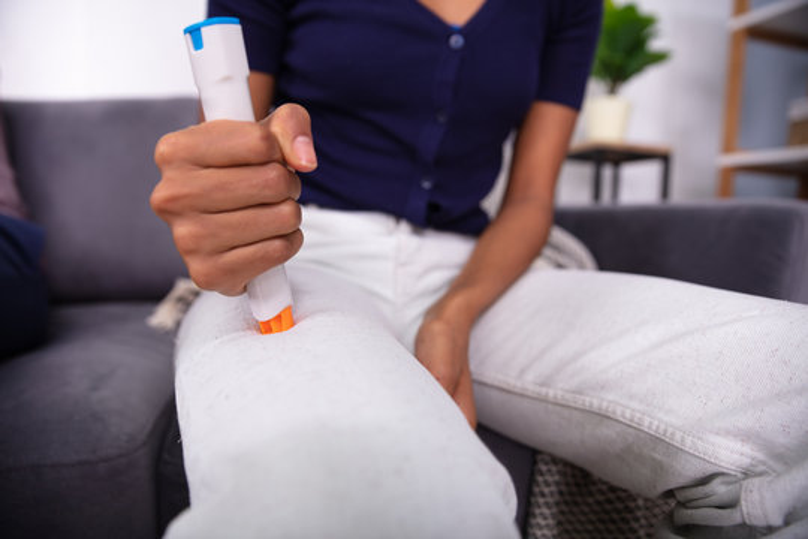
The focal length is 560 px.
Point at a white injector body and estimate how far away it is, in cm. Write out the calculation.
Location: (234, 104)
Endpoints: (210, 20), (276, 331)
Size in the image = sqrt((276 - 210)^2 + (331 - 20)^2) = 318 px
True size: about 16.5 cm
Depth = focal length * true size / size in the image = 560 * 16.5 / 318 = 29.1 cm
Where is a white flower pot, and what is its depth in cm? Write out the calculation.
Location: (606, 119)
Endpoints: (593, 139), (620, 96)
Size in the image = sqrt((620 - 593)^2 + (139 - 96)^2) = 51 px
True size: about 13.6 cm
Depth = focal length * true size / size in the image = 560 * 13.6 / 51 = 149.3 cm
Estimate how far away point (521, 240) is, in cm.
59.9
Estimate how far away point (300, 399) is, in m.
0.277
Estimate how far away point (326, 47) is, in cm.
52.7
